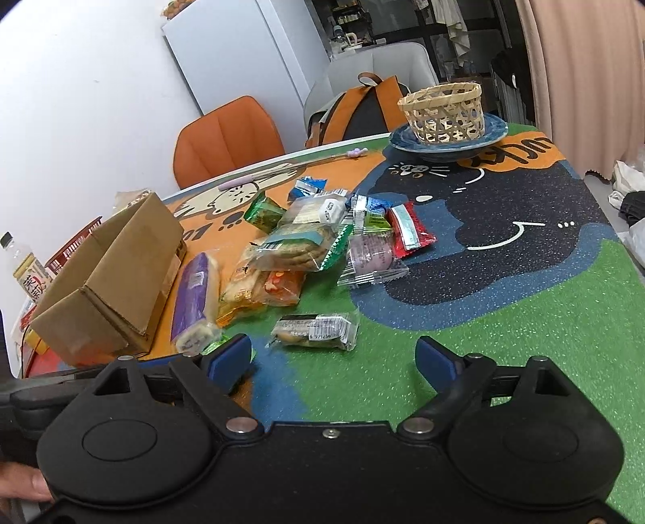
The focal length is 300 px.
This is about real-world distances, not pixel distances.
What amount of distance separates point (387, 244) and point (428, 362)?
0.411 ft

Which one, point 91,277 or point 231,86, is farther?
point 231,86

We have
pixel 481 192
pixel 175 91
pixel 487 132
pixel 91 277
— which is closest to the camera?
pixel 91 277

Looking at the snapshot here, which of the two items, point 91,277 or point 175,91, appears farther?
point 175,91

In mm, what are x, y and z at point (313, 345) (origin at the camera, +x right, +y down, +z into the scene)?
(-12, 53, 197)

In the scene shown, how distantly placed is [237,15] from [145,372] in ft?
4.301

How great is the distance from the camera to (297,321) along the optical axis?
200 millimetres

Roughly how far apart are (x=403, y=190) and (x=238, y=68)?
1105 millimetres

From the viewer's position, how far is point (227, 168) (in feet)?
3.847

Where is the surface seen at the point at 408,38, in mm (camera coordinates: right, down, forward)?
(795, -2318, 2352)

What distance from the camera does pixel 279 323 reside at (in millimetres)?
206

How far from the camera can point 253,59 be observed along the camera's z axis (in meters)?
0.974

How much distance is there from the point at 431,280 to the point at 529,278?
0.074 m

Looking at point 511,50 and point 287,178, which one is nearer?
point 287,178

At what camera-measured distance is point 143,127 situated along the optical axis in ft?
3.109

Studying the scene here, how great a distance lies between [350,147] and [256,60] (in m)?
0.847

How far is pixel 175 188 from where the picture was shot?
112.2 centimetres

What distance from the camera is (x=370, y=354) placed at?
0.184m

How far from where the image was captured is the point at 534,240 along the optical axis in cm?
20.1

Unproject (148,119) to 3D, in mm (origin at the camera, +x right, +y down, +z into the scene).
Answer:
(-750, -603, 964)

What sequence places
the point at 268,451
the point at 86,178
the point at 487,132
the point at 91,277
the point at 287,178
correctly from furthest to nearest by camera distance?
1. the point at 86,178
2. the point at 287,178
3. the point at 487,132
4. the point at 91,277
5. the point at 268,451

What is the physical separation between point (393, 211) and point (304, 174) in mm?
245

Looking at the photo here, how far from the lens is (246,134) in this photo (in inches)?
43.12
